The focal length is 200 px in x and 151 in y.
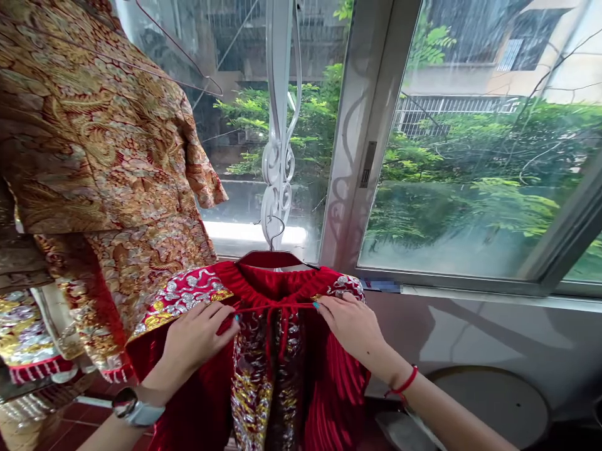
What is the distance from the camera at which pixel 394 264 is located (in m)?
0.84

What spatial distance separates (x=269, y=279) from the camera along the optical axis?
394mm

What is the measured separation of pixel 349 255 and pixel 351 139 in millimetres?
542

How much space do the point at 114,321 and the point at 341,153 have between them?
2.686ft

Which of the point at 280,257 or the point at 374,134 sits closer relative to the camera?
the point at 280,257

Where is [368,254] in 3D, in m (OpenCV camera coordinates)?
(0.274, 0.159, 0.831)

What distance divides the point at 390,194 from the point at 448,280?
2.81m

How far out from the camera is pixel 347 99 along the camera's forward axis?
1.860 ft

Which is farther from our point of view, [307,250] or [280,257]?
[307,250]

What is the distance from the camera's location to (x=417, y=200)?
11.422 feet

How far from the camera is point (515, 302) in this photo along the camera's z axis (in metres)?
0.83

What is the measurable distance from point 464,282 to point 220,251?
100.4 cm

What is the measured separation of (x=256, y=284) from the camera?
1.282ft

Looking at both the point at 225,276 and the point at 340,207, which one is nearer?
the point at 225,276

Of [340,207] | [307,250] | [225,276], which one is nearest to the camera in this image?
[225,276]

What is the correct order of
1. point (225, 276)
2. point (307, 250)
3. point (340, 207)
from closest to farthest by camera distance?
point (225, 276), point (340, 207), point (307, 250)

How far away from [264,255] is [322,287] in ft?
0.48

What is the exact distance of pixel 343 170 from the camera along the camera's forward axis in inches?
25.92

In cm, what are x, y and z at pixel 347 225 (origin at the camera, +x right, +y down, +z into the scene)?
(16.9, 0.0, 74.6)

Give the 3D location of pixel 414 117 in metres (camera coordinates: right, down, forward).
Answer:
(3.325, -4.233, 5.960)

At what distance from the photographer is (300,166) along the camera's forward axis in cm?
509.9

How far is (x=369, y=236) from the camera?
7.143 feet

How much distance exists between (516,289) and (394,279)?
0.48m
